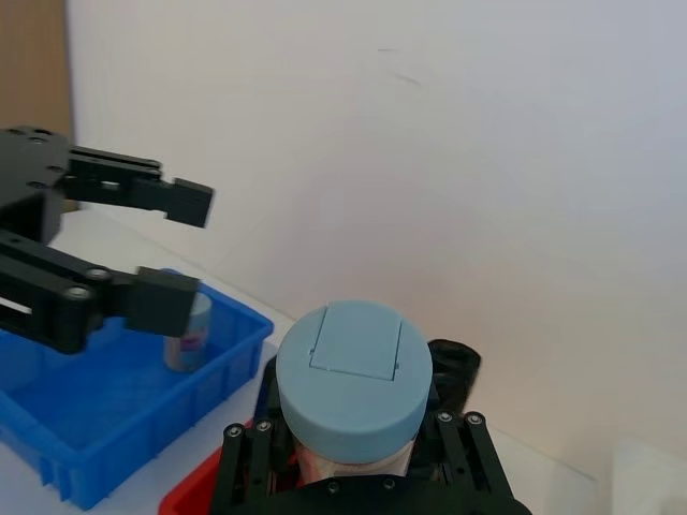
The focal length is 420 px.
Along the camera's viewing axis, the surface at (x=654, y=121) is 34.6 cm out.
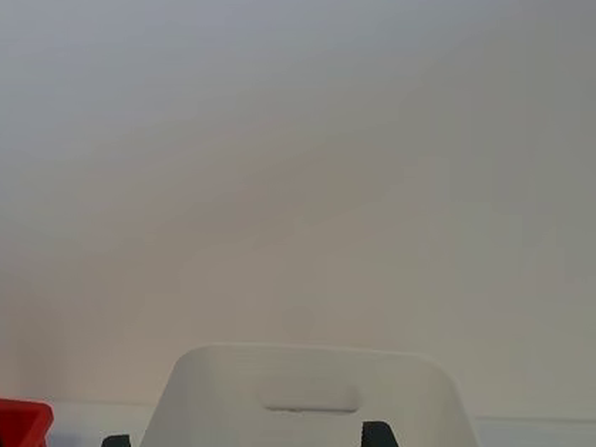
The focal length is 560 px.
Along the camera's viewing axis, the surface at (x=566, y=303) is 47.3 cm out.
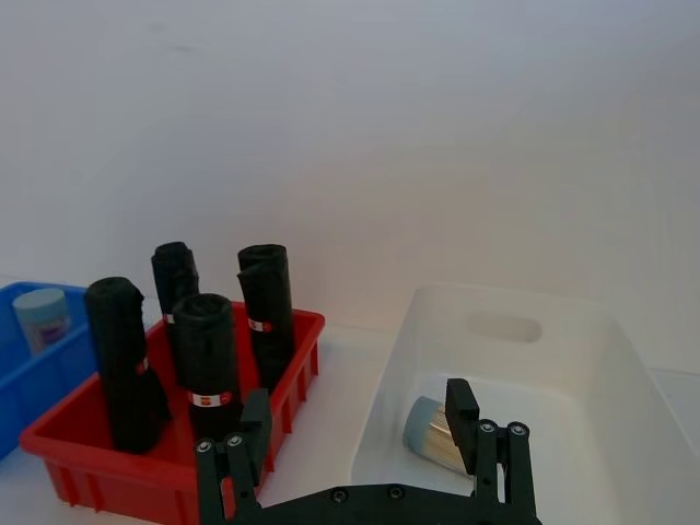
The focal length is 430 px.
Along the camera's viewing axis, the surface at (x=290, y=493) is 36.3 cm out.
